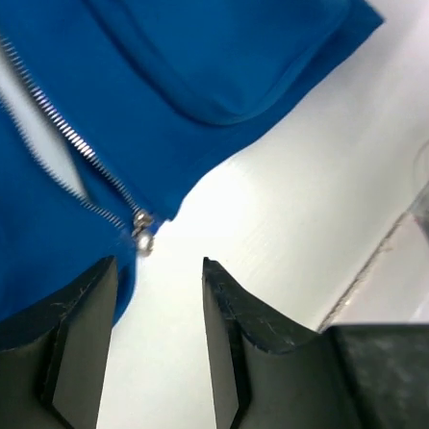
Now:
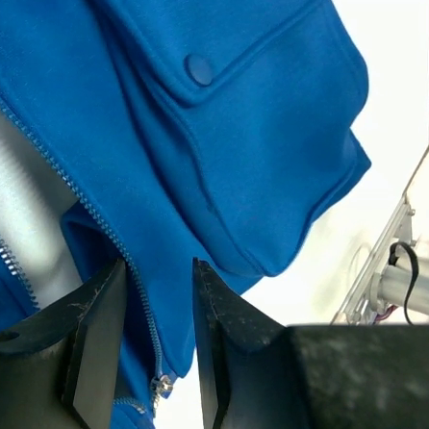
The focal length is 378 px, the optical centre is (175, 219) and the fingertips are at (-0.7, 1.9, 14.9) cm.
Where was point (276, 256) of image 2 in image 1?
[240, 99]
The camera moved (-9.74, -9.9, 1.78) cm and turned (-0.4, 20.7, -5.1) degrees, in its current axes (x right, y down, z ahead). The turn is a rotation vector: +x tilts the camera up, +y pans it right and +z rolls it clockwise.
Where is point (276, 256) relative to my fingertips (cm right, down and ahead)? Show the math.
Same point in image 1: (240, 99)
Lens distortion: small
Without the rotation = (240, 99) rotated by (0.4, -20.7, 5.1) degrees = (113, 96)
Disparity in x = 113 − 276 = -163 px
Pixels from centre = 113 − 175 = -62 px
Depth = (focal length × move right − pixels from centre × move ahead) / disparity = (378 × (-9.74) − (-62) × 1.78) / (-163) = (-3681.72 − (-110.36)) / (-163) = -3571.36 / (-163) = 21.9 cm
Right of the camera = (x − centre x) × depth / focal length = (276 − 175) × 21.9 / 378 = 5.9 cm
Down from the camera = (y − centre y) × depth / focal length = (256 − 219) × 21.9 / 378 = 2.1 cm
From the fingertips = (right, down, depth) − fingertips = (5.9, 2.1, 21.9) − (-0.7, 1.9, 14.9) = (6.6, 0.2, 7.0) cm
Would closing now pinch that exact spot? no
